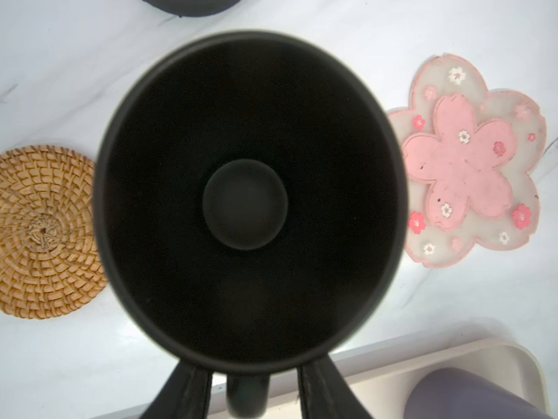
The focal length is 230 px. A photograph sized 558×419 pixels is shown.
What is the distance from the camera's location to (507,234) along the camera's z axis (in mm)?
210

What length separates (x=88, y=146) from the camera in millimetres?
150

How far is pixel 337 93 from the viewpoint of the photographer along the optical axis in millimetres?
75

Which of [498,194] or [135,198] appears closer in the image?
[135,198]

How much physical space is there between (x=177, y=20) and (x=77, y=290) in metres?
0.19

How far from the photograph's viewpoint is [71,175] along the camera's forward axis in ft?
0.47

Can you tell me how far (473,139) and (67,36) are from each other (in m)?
0.31

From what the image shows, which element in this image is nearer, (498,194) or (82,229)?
(82,229)

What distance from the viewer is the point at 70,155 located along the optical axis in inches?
5.62

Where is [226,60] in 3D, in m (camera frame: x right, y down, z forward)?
(-0.016, -0.042, 0.068)

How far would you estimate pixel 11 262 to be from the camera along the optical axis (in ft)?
0.45

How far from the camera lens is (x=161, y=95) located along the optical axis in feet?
0.21

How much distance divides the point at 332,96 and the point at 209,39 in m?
0.04

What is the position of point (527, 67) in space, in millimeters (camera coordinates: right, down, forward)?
(204, -110, 214)

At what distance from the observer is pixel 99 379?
154mm

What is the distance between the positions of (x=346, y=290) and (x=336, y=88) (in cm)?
6.0

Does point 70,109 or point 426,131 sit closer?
point 70,109
